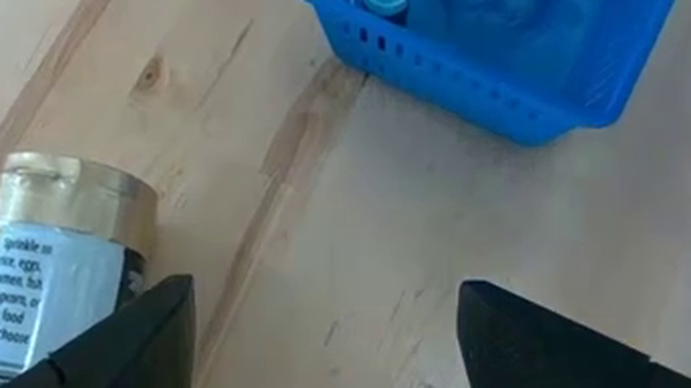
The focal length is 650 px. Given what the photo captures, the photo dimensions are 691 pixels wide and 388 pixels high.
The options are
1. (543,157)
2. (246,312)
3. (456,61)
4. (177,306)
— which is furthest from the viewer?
(543,157)

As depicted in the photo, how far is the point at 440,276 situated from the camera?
24.5 cm

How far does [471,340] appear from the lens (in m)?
0.104

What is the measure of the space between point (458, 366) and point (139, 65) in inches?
6.88

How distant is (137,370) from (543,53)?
0.239 metres

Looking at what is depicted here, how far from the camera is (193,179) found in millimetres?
253

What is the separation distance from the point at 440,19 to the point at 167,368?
224mm

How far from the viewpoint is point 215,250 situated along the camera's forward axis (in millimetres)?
245

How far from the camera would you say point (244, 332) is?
0.236m

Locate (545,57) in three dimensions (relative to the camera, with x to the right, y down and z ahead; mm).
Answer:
(79, -55, 272)

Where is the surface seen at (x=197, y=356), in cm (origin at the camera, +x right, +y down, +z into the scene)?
(-5.4, 5.9, 23.2)

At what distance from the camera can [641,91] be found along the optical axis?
0.271 meters

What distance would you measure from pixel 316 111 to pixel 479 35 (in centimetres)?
7.4

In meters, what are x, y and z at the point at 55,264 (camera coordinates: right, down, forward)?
(-0.086, 0.021, 0.184)

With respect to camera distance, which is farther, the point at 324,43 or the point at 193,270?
the point at 324,43

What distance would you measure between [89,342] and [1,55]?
9.44 inches

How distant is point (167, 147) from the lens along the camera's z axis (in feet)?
0.844

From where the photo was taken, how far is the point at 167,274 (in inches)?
9.50

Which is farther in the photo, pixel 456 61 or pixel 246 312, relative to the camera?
pixel 246 312

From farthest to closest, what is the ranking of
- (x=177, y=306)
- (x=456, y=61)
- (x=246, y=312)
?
1. (x=246, y=312)
2. (x=456, y=61)
3. (x=177, y=306)

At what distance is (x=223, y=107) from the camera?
264 millimetres

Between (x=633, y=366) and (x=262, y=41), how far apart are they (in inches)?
8.83

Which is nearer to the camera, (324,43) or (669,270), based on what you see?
(669,270)
